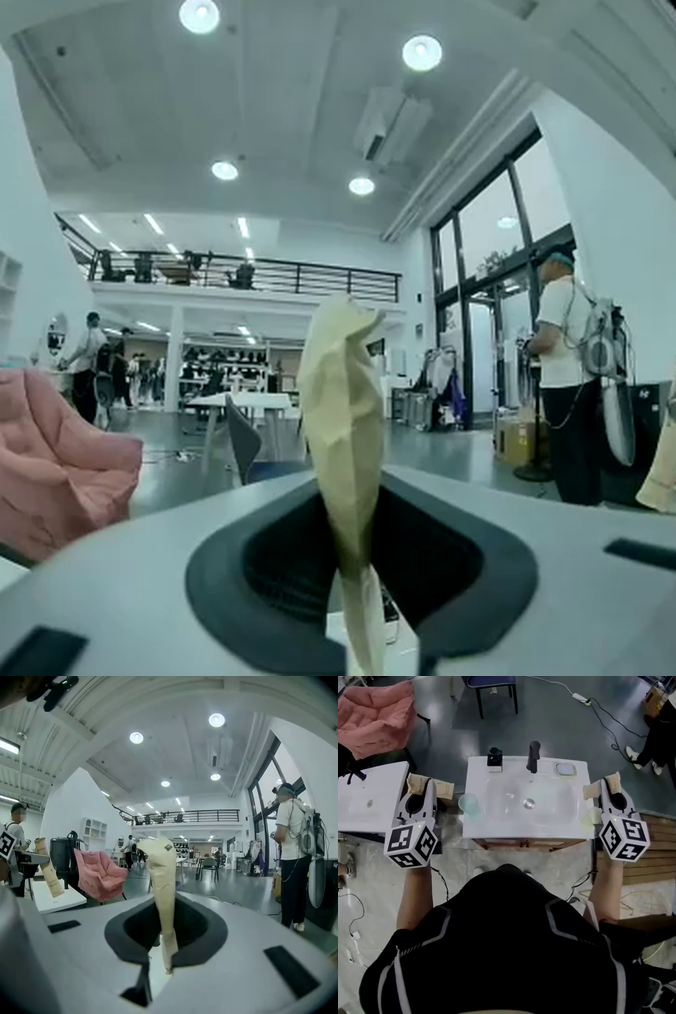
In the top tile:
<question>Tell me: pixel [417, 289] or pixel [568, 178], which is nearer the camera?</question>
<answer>pixel [568, 178]</answer>
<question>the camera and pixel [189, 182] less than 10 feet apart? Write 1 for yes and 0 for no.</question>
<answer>0</answer>
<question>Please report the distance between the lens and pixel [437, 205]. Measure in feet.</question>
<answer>16.5</answer>
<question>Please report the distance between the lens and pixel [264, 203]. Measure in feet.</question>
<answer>20.4</answer>
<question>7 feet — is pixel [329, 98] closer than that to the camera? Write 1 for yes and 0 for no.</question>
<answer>0</answer>
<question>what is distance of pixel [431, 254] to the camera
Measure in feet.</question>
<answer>19.1</answer>
